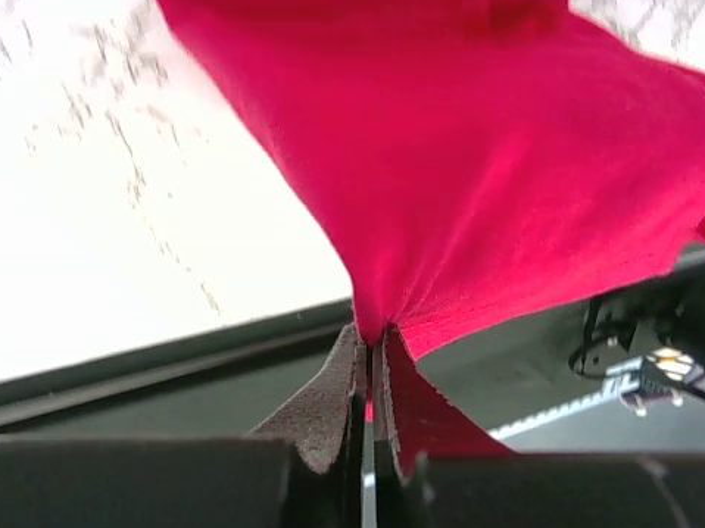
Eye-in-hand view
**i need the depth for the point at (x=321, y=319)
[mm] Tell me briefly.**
Around 310 mm.

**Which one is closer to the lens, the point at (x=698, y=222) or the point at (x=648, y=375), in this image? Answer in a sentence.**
The point at (x=698, y=222) is nearer the lens.

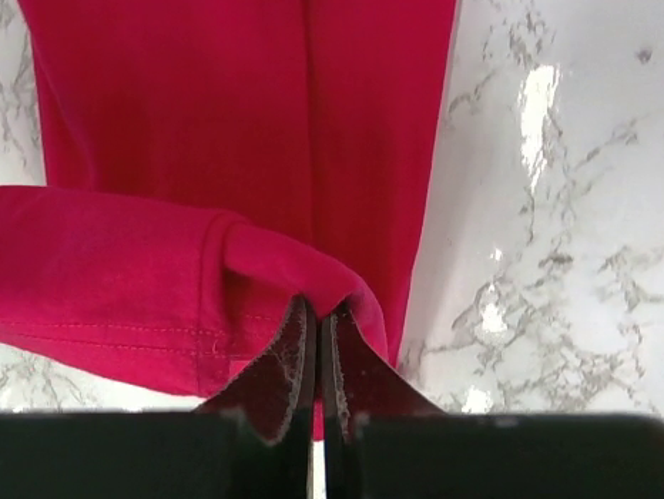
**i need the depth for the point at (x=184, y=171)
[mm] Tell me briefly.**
Around 229 mm.

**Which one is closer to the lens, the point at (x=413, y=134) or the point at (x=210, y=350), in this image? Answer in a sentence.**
The point at (x=210, y=350) is nearer the lens.

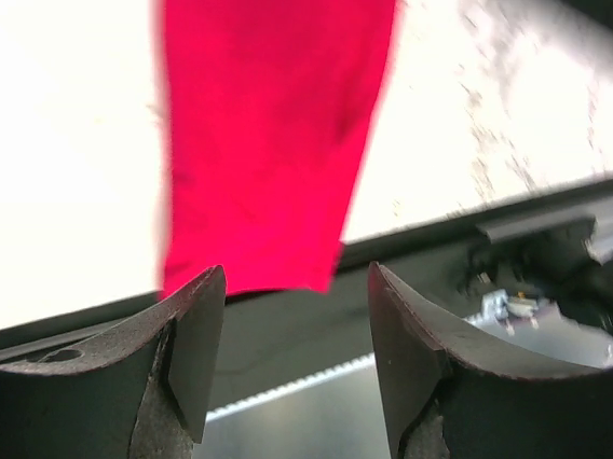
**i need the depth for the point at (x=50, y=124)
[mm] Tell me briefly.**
Around 264 mm.

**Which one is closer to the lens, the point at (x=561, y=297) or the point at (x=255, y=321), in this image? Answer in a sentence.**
The point at (x=255, y=321) is nearer the lens.

